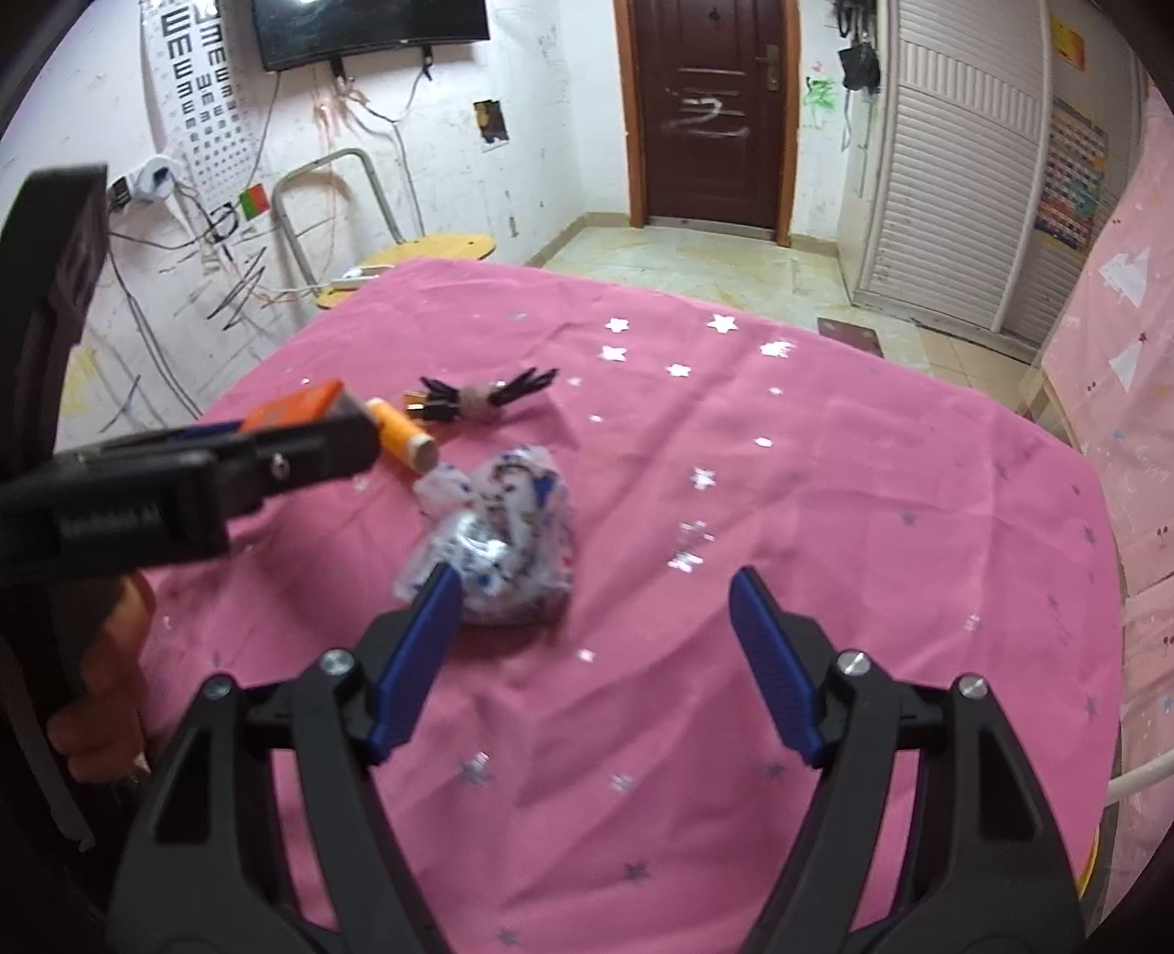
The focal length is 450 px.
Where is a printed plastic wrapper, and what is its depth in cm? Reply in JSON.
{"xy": [499, 521], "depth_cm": 13.6}
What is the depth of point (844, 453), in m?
0.179
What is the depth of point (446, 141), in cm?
120.6
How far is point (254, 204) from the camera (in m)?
0.678
